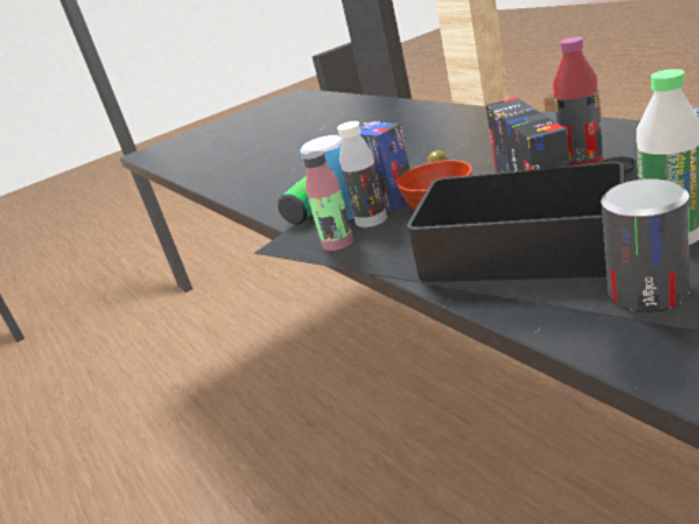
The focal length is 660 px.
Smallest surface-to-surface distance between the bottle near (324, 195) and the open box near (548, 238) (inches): 5
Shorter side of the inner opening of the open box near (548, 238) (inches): 5
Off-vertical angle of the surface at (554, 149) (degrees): 0
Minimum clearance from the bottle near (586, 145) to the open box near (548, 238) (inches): 6
